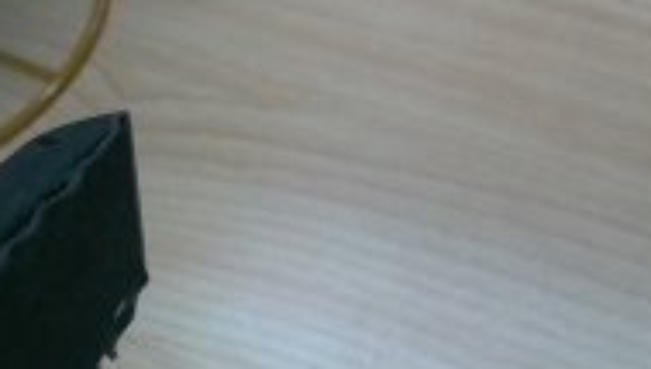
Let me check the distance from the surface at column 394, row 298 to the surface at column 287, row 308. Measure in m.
about 0.03 meters

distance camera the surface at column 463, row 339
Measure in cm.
about 22 centimeters

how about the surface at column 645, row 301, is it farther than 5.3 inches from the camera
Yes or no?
yes

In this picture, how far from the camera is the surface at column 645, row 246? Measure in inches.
about 9 inches

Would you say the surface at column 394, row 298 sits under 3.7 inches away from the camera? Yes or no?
no

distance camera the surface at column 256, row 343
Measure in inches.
about 9 inches

